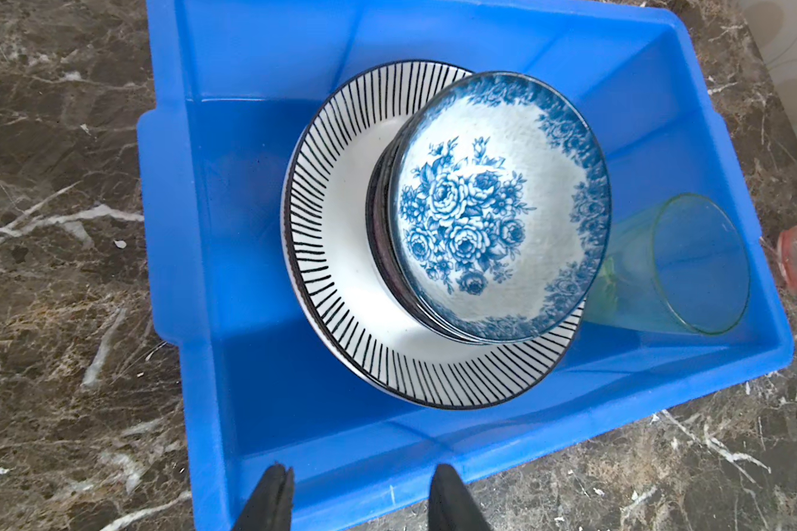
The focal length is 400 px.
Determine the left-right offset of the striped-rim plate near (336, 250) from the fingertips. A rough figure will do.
1cm to the left
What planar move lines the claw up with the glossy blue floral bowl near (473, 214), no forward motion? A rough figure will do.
7cm to the right / 1cm up
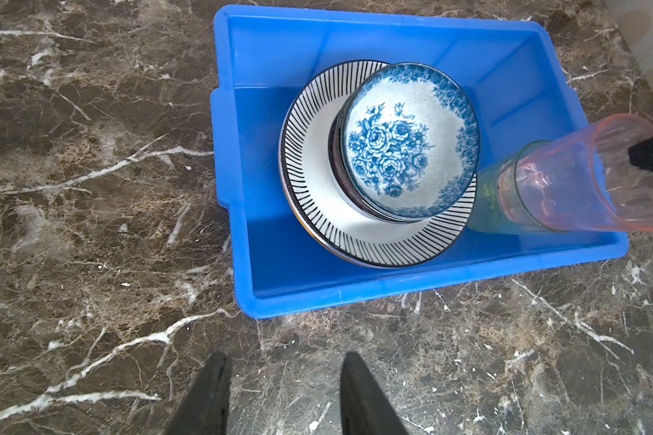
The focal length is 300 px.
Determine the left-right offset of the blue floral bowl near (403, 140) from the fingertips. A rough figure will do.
12cm to the right
